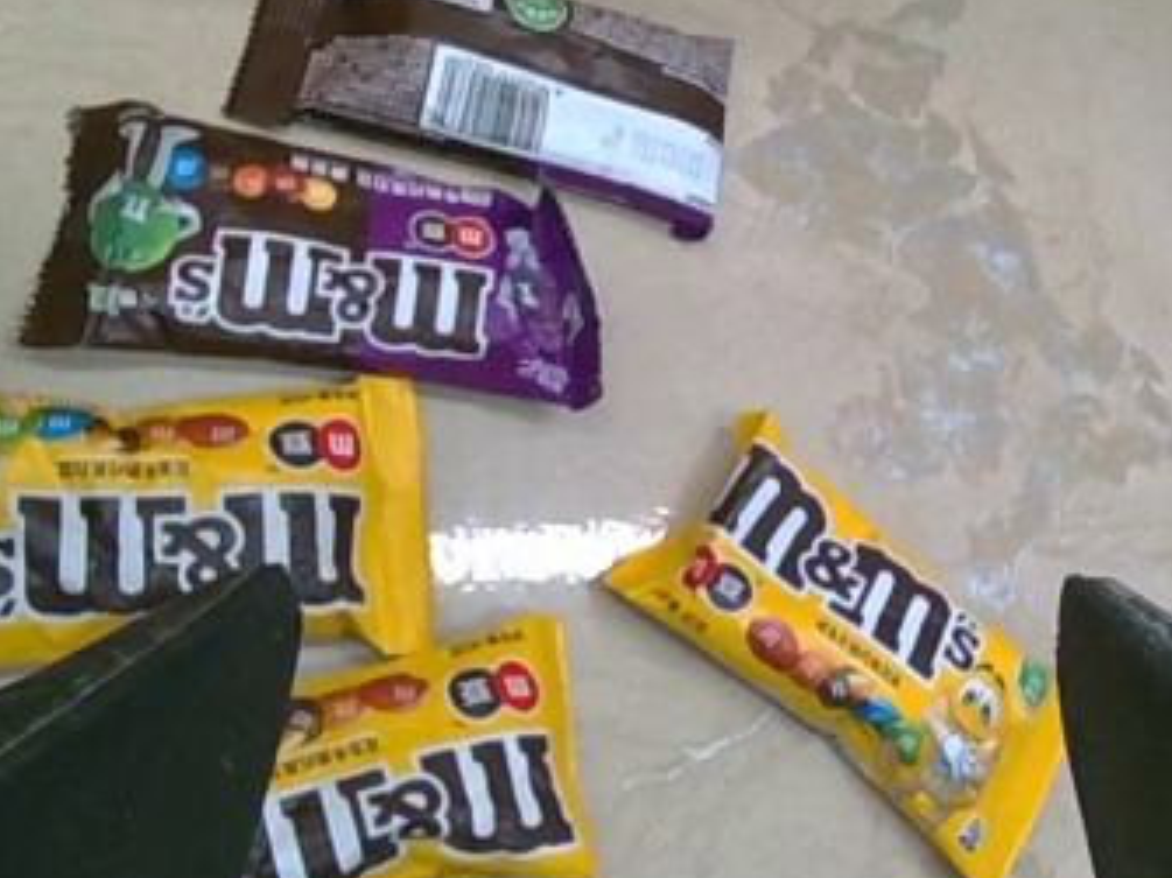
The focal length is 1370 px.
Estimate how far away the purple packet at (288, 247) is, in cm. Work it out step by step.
Actual span ≈ 12.0 cm
Endpoints: (59, 221), (584, 282)
Span in the image = √((584 - 59)² + (282 - 221)²) = 529 px
Depth = focal length · actual span / span in the image = 1370 · 12.0 / 529 = 31.1 cm
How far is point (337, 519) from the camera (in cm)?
30.0
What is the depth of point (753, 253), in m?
0.387
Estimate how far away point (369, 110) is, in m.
0.336
